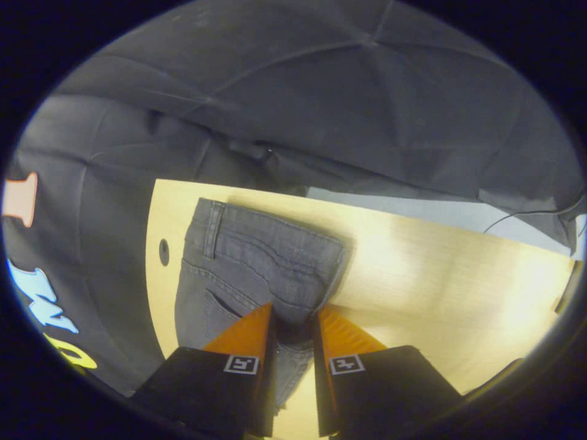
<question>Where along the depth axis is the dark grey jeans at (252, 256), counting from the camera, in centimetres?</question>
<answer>15.4</answer>
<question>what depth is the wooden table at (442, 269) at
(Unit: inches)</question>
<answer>3.7</answer>
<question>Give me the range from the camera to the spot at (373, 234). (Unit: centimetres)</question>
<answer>12.2</answer>
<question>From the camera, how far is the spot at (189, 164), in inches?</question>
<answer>21.3</answer>
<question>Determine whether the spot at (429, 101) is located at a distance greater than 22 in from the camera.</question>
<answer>No</answer>
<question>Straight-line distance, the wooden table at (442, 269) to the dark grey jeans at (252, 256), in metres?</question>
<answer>0.141</answer>
